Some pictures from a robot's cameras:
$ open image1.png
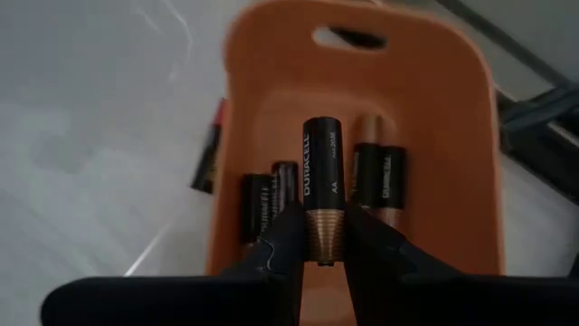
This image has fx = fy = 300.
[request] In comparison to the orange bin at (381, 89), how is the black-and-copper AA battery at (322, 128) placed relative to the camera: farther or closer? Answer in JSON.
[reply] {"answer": "closer"}
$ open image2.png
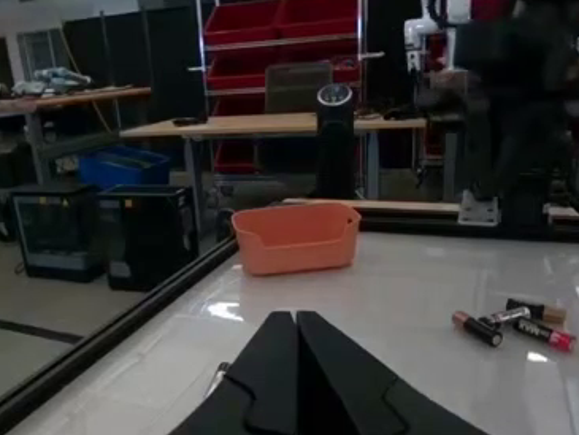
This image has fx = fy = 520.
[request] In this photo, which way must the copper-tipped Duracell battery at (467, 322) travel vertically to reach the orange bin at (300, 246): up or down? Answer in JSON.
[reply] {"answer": "up"}
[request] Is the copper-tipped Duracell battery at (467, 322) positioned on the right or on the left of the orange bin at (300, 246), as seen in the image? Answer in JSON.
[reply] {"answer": "right"}
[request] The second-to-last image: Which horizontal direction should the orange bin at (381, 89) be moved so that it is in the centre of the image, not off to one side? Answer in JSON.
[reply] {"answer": "left"}
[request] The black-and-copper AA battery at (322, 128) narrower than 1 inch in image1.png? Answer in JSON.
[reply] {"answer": true}
